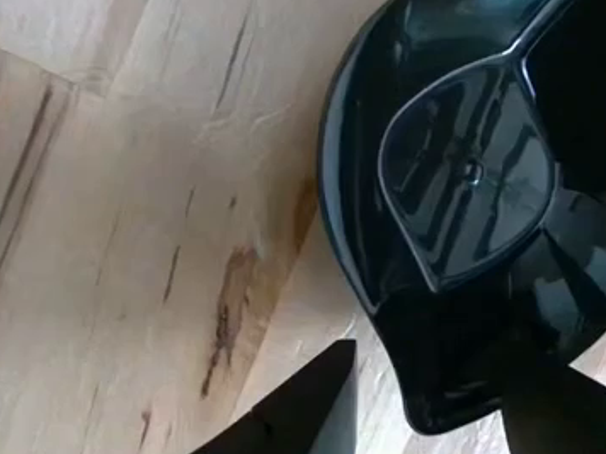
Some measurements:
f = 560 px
From the wrist cam's point of view, where is the glossy black dish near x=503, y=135 relative to the gripper's aim, horizontally and vertically? Reply in plain English.
1.3 cm to the right and 4.1 cm up to line up with the glossy black dish.
how far ahead along the gripper direction is the glossy black dish
Tell me briefly.
Approximately 1.7 cm.
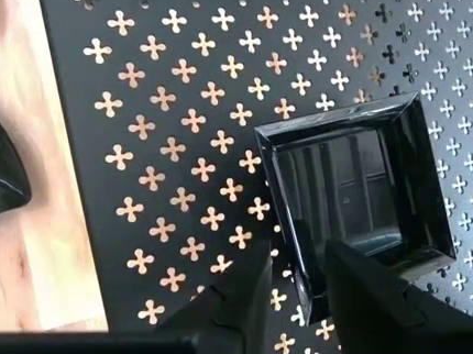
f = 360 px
From the wrist cam's point of view, where is the square mini plate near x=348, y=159 relative to the gripper's aim, horizontally and vertically? Reply in plain English.
1.6 cm to the right and 2.3 cm up to line up with the square mini plate.
how far ahead along the gripper direction is the square mini plate
Tell me briefly.
Approximately 2.0 cm.
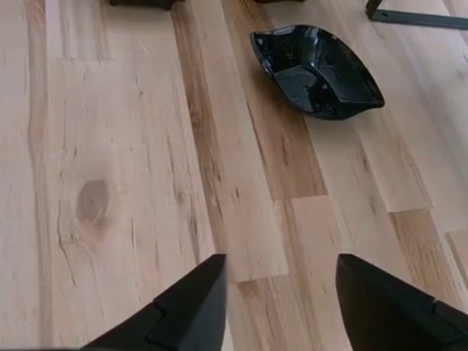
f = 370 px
From the wrist cam's point of view, where is the glossy black dish near x=322, y=77 relative to the gripper's aim, horizontally and vertically? Reply in plain English.
4.2 cm to the right and 4.7 cm up to line up with the glossy black dish near x=322, y=77.
how far ahead along the gripper direction is the glossy black dish near x=322, y=77
Tell me briefly.
Approximately 20.1 cm.
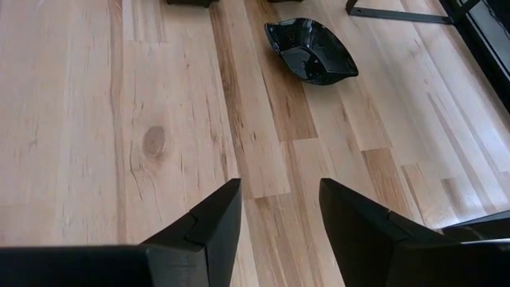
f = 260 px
From the wrist cam's point of view, where is the glossy black dish near x=314, y=54 relative to the gripper's aim, horizontally and vertically? Reply in plain English.
4.9 cm to the right and 4.7 cm up to line up with the glossy black dish near x=314, y=54.
how far ahead along the gripper direction is the glossy black dish near x=314, y=54
Tell me briefly.
Approximately 20.6 cm.
